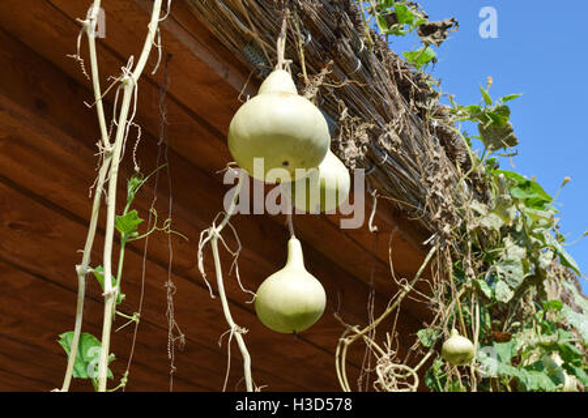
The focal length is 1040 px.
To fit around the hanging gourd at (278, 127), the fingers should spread 0.18 m.
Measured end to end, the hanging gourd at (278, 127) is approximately 0.28 m.
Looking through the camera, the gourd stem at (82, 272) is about 1.78 m away.
